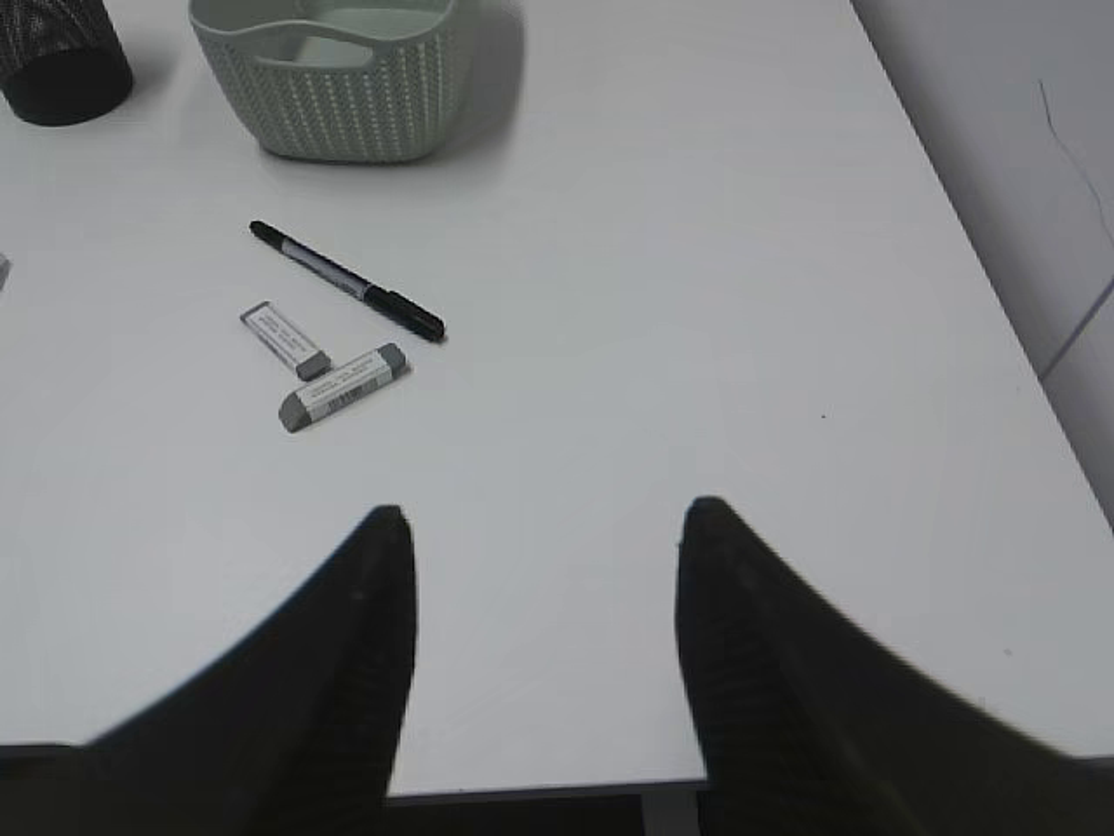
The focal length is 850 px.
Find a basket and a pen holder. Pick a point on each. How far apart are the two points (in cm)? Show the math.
Basket: at (331, 79), depth ≈ 46.6 cm
Pen holder: at (63, 65), depth ≈ 52.5 cm
Offset across the image ≈ 18.1 cm
Depth offset = 52.5 − 46.6 = 5.9 cm
Straight-line distance = √(offset across the image² + depth offset²) = √(18.1² + 5.9²) = 19.0 cm
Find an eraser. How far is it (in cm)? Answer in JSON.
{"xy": [275, 331], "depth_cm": 43.1}
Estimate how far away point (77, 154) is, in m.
0.530
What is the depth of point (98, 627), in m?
0.348
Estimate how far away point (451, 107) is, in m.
0.512
